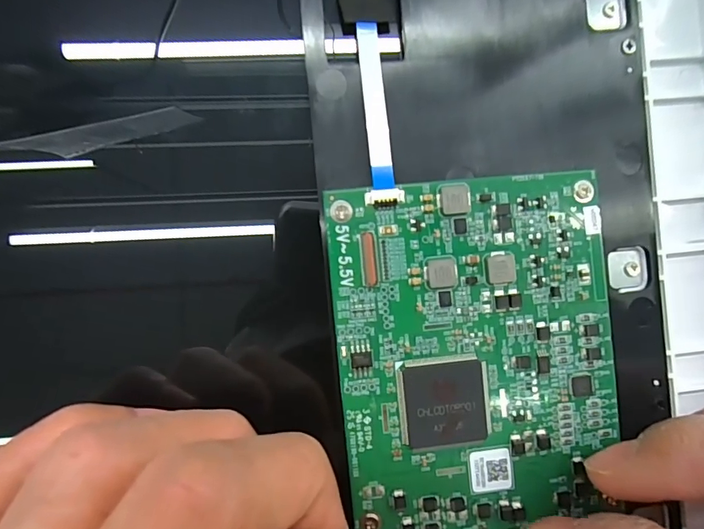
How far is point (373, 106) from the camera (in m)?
0.104
